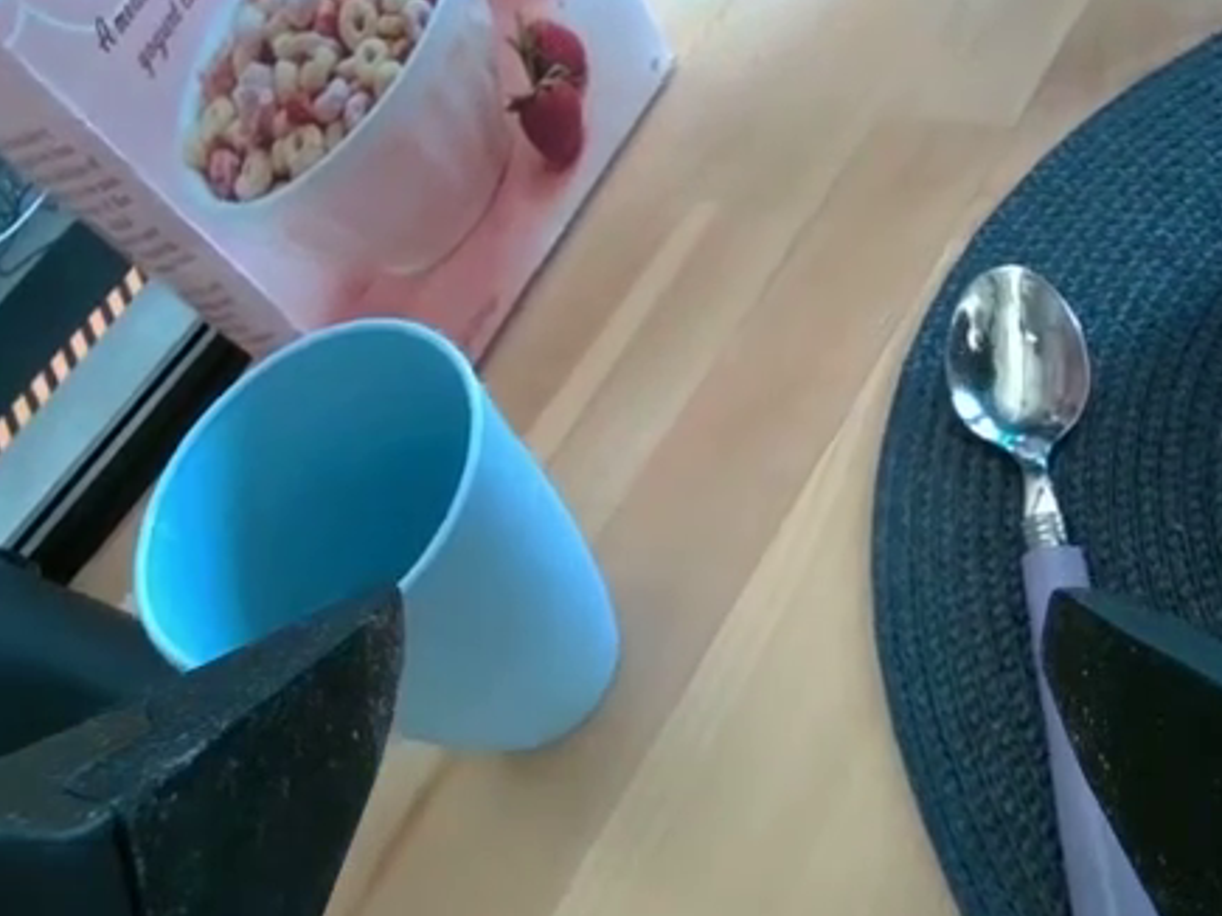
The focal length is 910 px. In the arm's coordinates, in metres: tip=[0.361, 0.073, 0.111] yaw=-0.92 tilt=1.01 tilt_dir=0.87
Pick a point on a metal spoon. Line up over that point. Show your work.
Metal spoon: pixel (1021, 380)
Where the gripper would land: (859, 842)
Error right in the picture ~ 0.058 m
Error up in the picture ~ 0.101 m
Picture right, in the arm's axes = (cos(yaw), sin(yaw)) = (cos(-0.92), sin(-0.92)) = (0.606, -0.796)
Picture up, in the arm's axes = (-sin(yaw), cos(yaw)) = (0.796, 0.606)
Move = error right * picture right + error up * picture up = 0.058 * (0.606, -0.796) + 0.101 * (0.796, 0.606) = (0.116, 0.015) m
New position = tip + move = (0.361, 0.073) + (0.116, 0.015) = (0.477, 0.088) m
Length of the move = sqrt(0.116**2 + 0.015**2) = 0.117 m
Lined up to begin with (within 0.02 m)? 0.117 >= 0.02, so no
